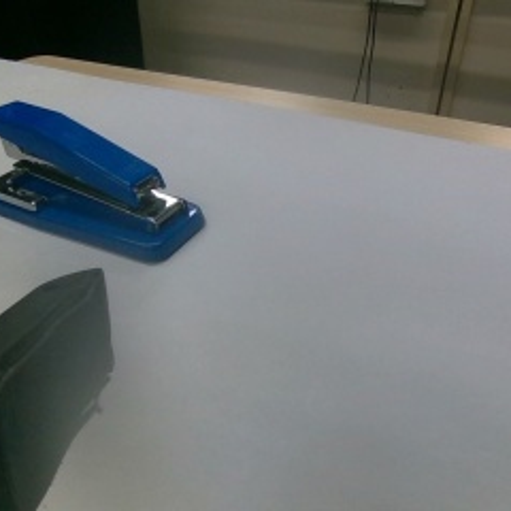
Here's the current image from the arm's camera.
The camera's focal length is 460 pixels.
Depth of the blue stapler from the viewer, in inches?
10.2 inches
Would the blue stapler go between two walls 5.4 inches apart? Return a boolean.
true
